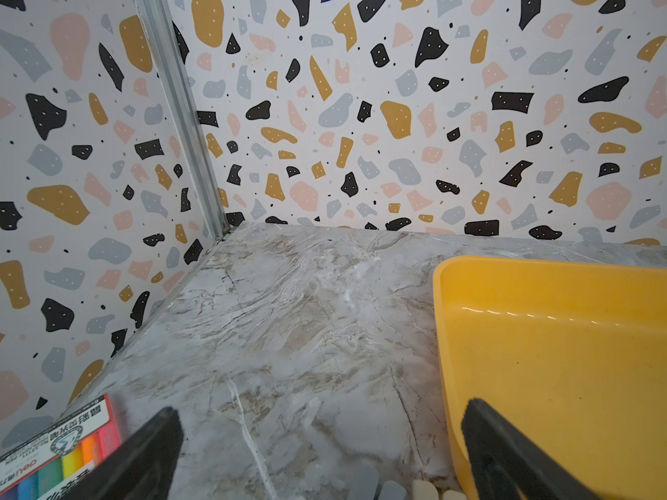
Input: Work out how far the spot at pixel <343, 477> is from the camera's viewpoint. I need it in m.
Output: I'd estimate 0.227 metres.
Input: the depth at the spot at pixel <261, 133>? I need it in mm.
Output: The spot at pixel <261, 133> sits about 504 millimetres away.
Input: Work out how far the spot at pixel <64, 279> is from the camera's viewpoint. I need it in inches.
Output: Maybe 12.9 inches.
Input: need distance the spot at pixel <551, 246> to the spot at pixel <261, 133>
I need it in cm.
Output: It comes to 51.5 centimetres.
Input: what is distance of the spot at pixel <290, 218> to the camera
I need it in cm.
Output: Maybe 58.2 centimetres.
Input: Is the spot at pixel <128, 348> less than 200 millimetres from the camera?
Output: No
